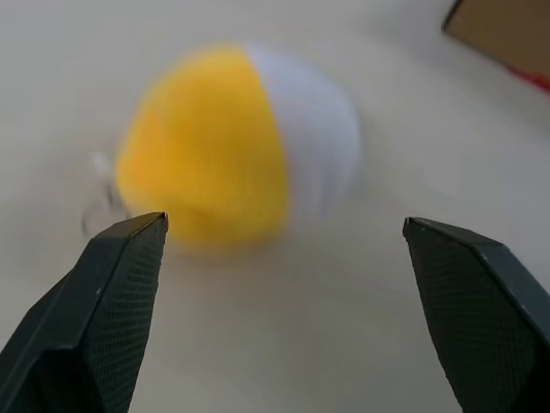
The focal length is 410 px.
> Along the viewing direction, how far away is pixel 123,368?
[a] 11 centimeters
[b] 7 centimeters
b
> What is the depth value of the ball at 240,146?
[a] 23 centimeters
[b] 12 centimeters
b
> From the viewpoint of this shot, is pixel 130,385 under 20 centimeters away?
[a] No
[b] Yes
b
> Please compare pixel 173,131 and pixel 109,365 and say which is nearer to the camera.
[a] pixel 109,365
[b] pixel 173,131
a
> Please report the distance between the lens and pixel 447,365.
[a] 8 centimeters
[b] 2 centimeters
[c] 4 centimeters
a
